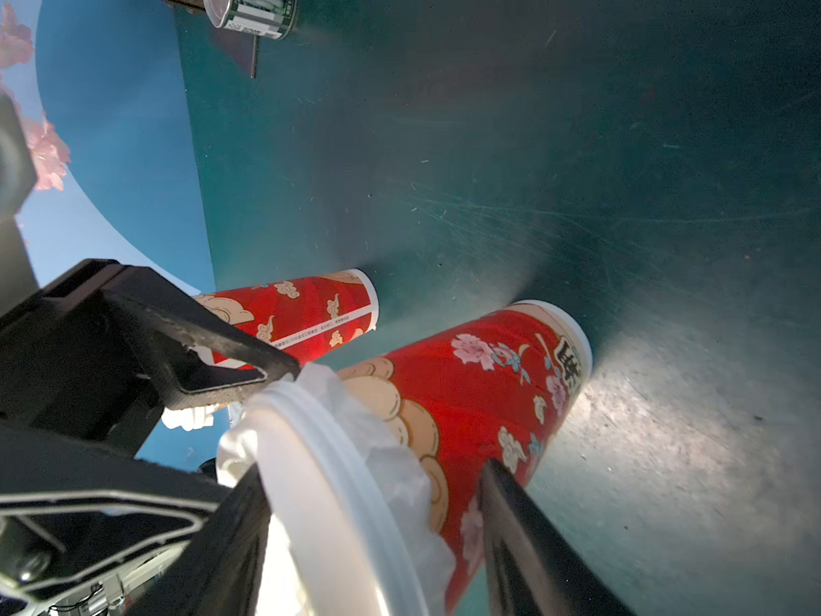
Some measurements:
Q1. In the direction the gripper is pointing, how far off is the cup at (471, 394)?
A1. I'd say 1.1 in.

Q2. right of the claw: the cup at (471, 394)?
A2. Yep

